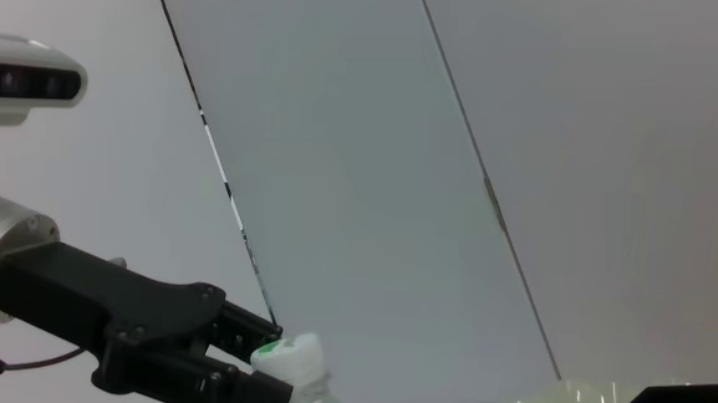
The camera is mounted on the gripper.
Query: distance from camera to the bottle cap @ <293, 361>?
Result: around 0.322 m
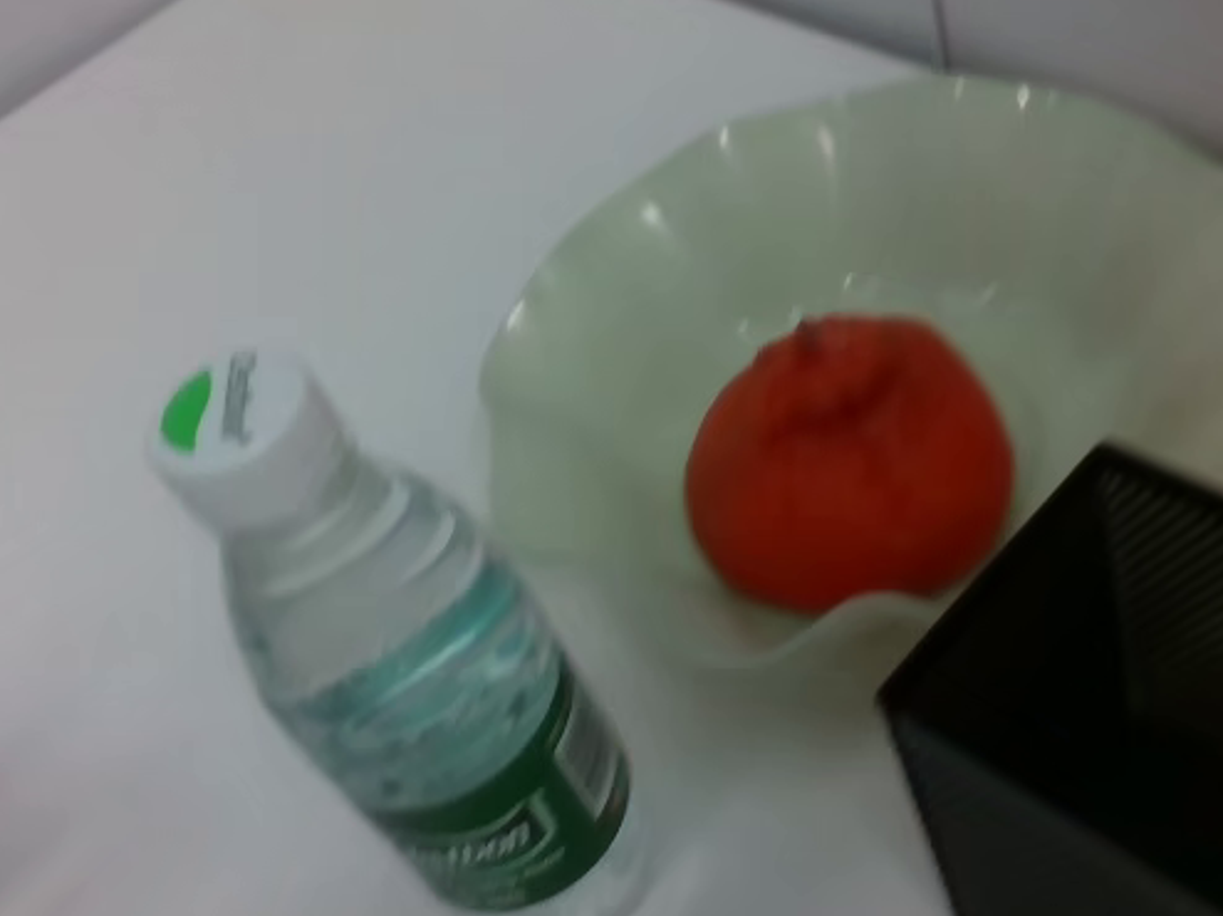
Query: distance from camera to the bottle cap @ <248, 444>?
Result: around 0.261 m
